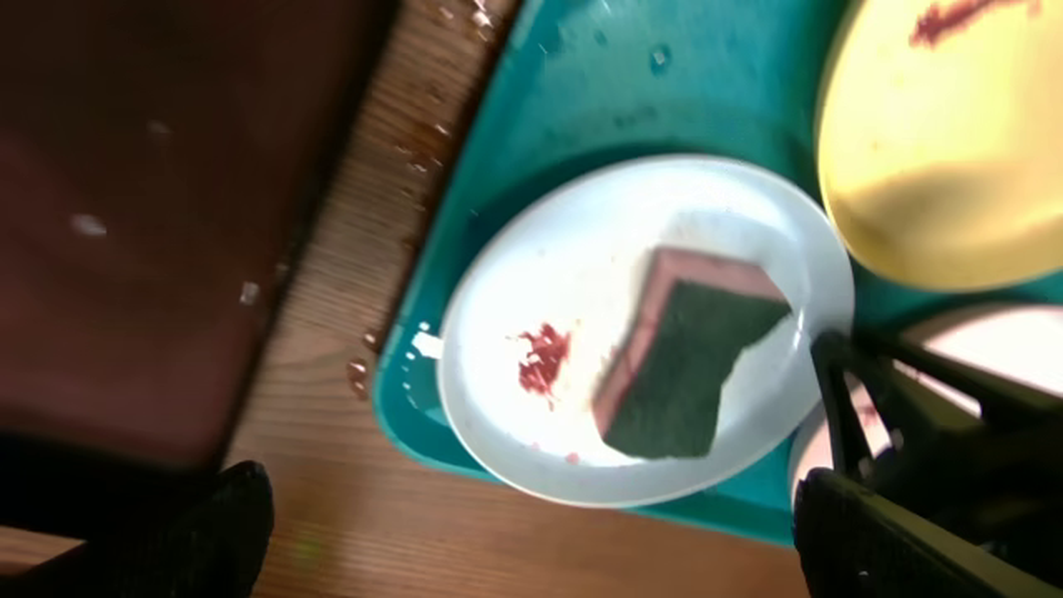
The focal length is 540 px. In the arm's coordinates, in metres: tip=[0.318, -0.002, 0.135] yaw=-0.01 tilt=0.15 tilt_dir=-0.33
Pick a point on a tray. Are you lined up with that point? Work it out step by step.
Tray: at (636, 77)
Where the gripper would land: (483, 217)
Gap right in the image ≈ 0.058 m
Gap up in the image ≈ 0.053 m
Image right, in the arm's axes = (cos(yaw), sin(yaw)) = (cos(-0.01), sin(-0.01)) = (1.000, -0.010)
Image up, in the arm's axes = (-sin(yaw), cos(yaw)) = (0.010, 1.000)
Move = gap right × image right + gap up × image up = 0.058 × (1.000, -0.010) + 0.053 × (0.010, 1.000) = (0.059, 0.052) m
New position = tip + move = (0.318, -0.002) + (0.059, 0.052) = (0.377, 0.050) m
Distance to move = √(0.059² + 0.052²) = 0.079 m
Lined up (within 0.02 m)? 0.079 ≥ 0.02, so no
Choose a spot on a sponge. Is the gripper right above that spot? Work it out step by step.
Sponge: at (715, 304)
Where the gripper would land: (483, 217)
Gap right in the image ≈ 0.090 m
Gap up in the image ≈ -0.031 m
Image right, in the arm's axes = (cos(yaw), sin(yaw)) = (cos(-0.01), sin(-0.01)) = (1.000, -0.010)
Image up, in the arm's axes = (-sin(yaw), cos(yaw)) = (0.010, 1.000)
Move = gap right × image right + gap up × image up = 0.090 × (1.000, -0.010) + (-0.031) × (0.010, 1.000) = (0.090, -0.032) m
New position = tip + move = (0.318, -0.002) + (0.090, -0.032) = (0.408, -0.034) m
Distance to move = √(0.090² + (-0.032)²) = 0.096 m
Lined up (within 0.02 m)? 0.096 ≥ 0.02, so no
